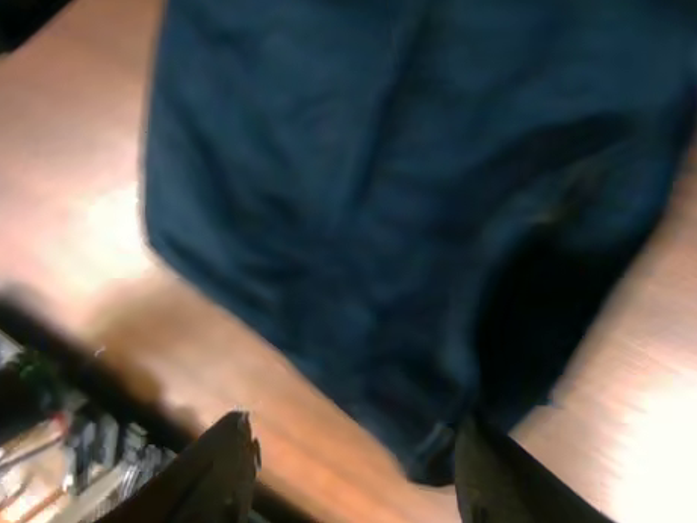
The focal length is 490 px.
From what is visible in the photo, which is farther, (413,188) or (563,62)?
(413,188)

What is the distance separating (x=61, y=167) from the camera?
382mm

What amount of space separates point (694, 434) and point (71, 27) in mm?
447

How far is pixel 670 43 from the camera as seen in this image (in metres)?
0.194

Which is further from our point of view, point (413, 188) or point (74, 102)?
point (74, 102)

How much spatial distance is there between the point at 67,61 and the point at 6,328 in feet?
0.870

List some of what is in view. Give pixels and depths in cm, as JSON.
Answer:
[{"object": "navy shorts", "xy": [404, 171], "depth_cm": 26.3}]

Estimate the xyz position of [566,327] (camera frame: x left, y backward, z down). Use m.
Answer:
(-0.112, -0.250, 0.034)

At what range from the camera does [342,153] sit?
273 millimetres

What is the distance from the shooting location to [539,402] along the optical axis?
268 millimetres

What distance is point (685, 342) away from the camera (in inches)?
8.95

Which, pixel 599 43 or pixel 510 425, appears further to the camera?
pixel 510 425

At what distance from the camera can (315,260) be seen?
0.998ft

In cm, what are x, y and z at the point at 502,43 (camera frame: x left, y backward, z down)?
(-7.0, -22.1, -10.0)

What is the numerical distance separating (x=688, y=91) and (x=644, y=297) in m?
0.092

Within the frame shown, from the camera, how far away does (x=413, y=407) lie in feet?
0.989

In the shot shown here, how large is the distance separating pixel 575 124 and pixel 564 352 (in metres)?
0.115

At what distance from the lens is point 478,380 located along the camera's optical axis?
0.276 meters
